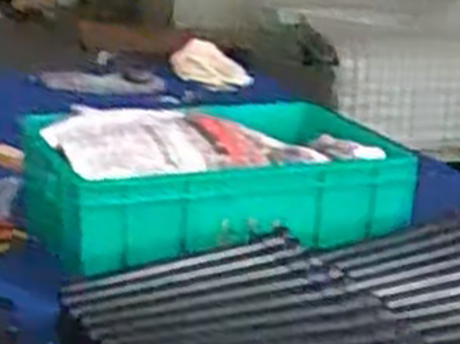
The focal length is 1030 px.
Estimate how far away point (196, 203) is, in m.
1.159
